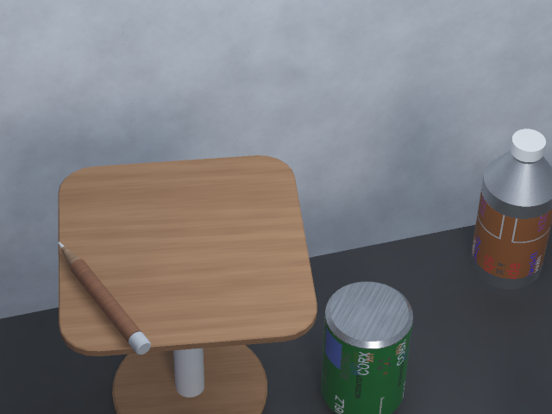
depth reading for the can @ [366, 348]	1.17 m
which farther the bottle @ [514, 215] vs the marker @ [107, 303]	the bottle
depth at the spot at pixel [45, 329]	1.32 m
closer one (the spot at pixel [185, 396], the spot at pixel [371, 4])	the spot at pixel [185, 396]
the spot at pixel [468, 213] distance from lens	1.91 m
